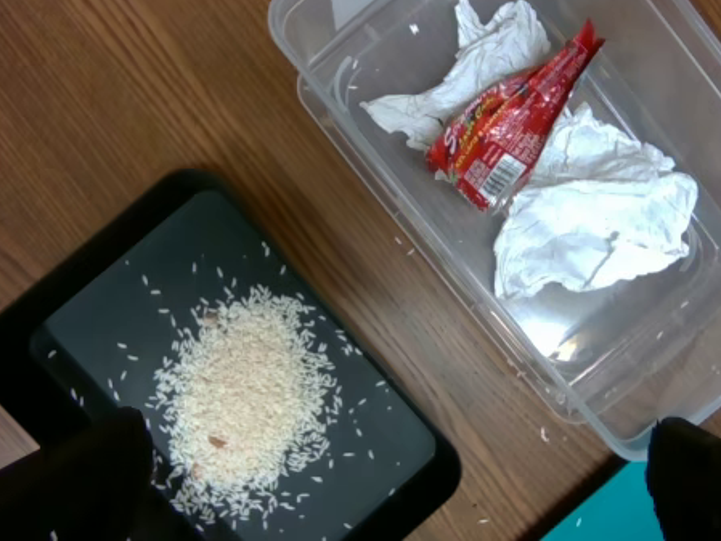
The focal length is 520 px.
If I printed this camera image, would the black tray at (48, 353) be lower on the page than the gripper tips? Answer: no
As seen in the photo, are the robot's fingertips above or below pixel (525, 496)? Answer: above
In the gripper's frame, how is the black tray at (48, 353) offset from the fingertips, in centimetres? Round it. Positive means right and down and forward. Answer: (-23, 14, 21)
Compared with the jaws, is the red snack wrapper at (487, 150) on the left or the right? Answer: right
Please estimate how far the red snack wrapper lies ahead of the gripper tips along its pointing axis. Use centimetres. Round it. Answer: 27
